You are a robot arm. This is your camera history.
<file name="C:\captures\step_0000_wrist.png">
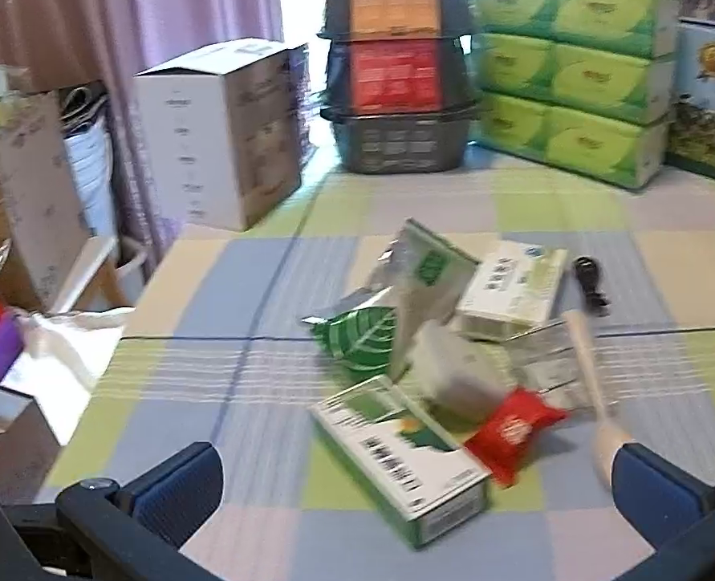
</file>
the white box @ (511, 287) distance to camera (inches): 19.3
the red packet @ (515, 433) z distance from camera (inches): 13.9
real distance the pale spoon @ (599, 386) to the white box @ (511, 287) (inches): 5.2
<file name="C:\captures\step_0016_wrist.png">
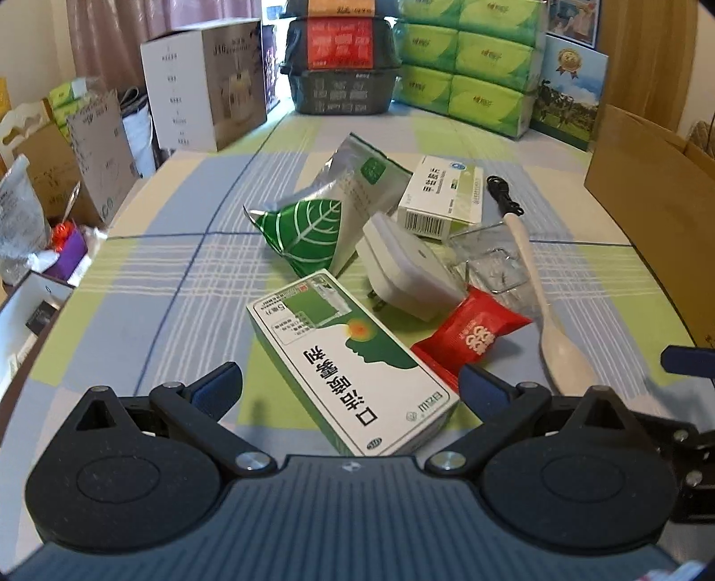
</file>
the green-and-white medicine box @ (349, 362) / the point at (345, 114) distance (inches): 19.1
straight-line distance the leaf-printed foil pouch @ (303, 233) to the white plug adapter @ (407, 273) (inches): 3.6
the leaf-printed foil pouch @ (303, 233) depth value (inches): 9.4
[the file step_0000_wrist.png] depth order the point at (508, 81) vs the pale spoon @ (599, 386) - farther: point at (508, 81)
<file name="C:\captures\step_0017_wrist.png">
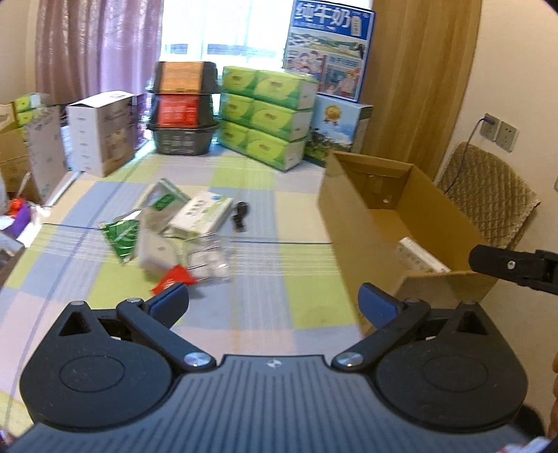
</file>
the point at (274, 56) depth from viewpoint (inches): 61.6
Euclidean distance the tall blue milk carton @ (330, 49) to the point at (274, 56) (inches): 48.0
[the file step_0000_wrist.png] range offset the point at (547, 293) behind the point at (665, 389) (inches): 2.8
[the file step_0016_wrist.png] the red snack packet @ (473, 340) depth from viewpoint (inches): 6.8
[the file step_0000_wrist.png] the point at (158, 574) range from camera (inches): 2.7
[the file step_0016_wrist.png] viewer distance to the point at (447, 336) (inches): 7.2
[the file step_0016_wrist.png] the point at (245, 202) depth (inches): 12.7
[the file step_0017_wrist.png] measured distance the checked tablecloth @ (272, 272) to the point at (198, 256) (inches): 4.7
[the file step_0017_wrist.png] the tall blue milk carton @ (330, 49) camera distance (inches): 22.7
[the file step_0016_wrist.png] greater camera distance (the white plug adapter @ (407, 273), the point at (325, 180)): point at (325, 180)
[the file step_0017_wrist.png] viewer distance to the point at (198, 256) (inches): 15.9
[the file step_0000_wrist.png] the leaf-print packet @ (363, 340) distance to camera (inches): 17.5
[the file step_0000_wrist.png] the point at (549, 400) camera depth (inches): 15.0
